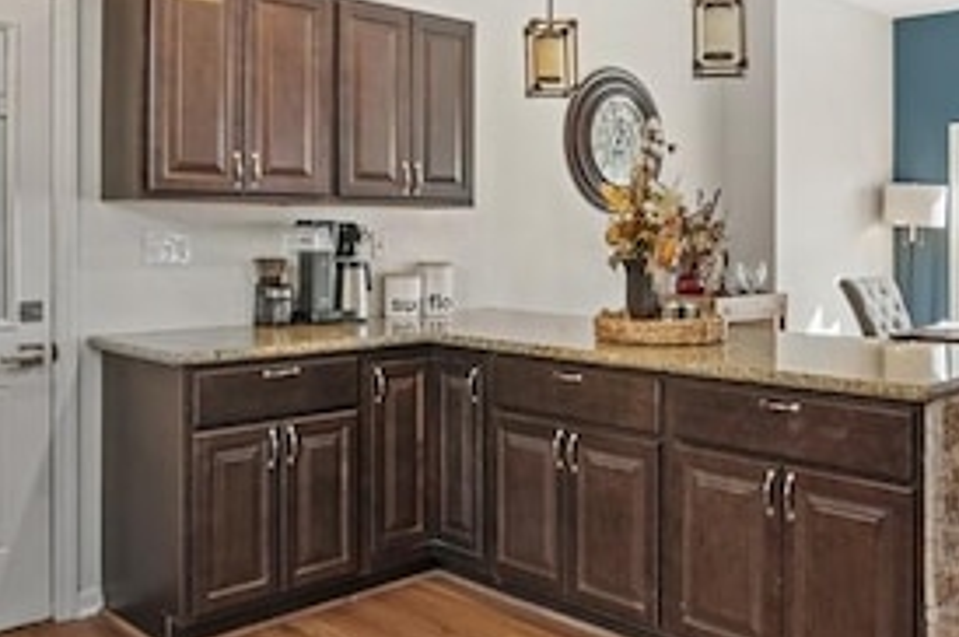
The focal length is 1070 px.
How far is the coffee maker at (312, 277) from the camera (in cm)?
417.6
